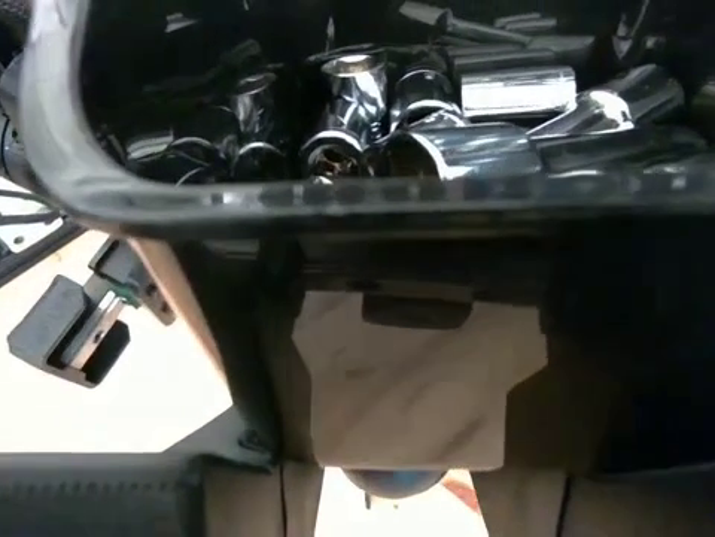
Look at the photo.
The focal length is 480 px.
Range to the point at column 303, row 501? 2.8 inches.
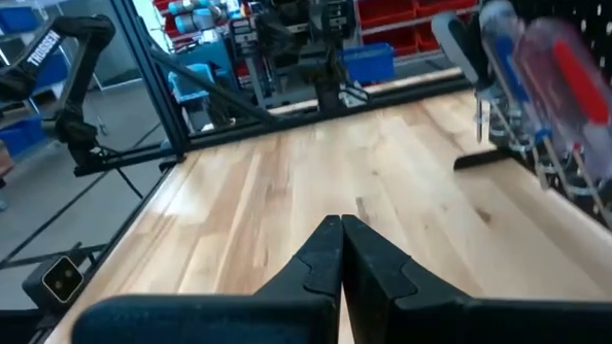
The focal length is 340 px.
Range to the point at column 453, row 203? 15.9 inches.
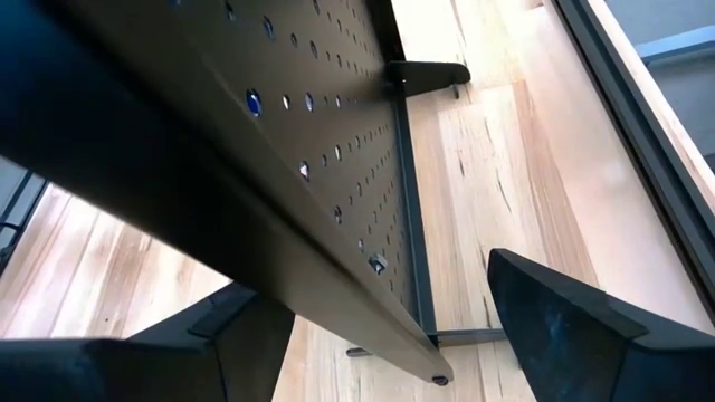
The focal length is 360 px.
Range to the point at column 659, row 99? 11.9 inches.
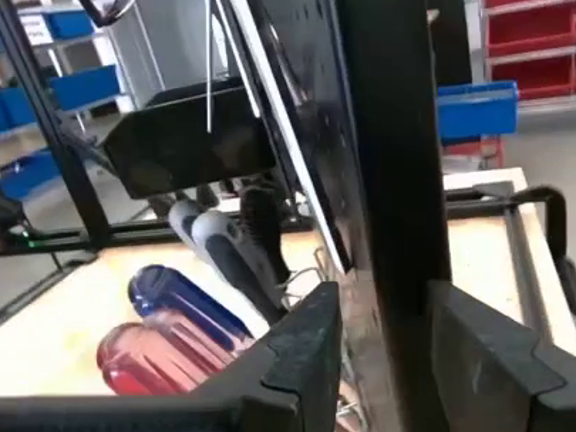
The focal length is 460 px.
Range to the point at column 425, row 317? 4.2 inches.
